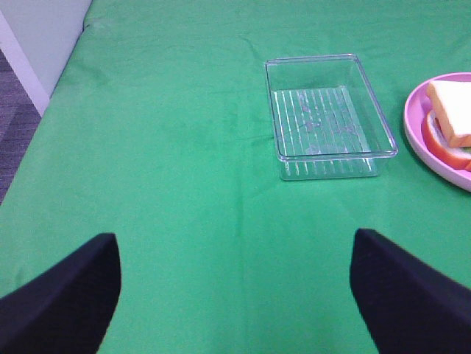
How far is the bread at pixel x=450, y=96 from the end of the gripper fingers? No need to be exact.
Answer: 44 centimeters
